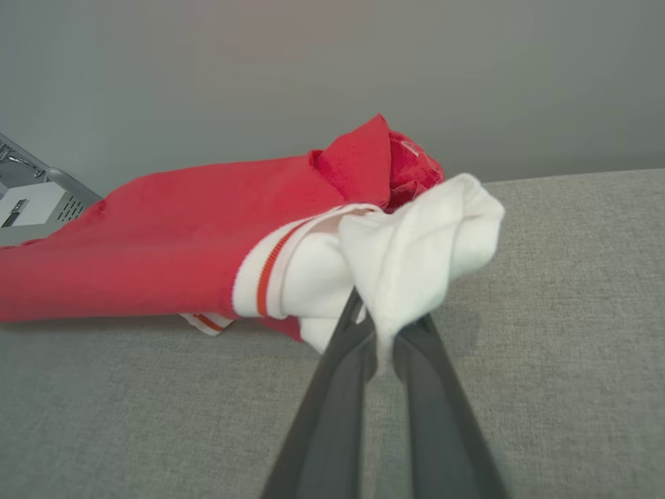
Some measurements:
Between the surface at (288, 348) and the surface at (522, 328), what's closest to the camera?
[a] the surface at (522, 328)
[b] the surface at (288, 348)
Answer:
[a] the surface at (522, 328)
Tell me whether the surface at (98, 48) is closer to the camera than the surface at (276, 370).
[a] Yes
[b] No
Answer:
[b] No
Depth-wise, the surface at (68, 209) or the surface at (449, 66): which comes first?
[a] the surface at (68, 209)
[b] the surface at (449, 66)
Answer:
[b] the surface at (449, 66)
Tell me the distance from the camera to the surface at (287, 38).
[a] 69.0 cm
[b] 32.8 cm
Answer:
[b] 32.8 cm
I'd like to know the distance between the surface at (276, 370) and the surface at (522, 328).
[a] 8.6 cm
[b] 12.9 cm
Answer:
[b] 12.9 cm
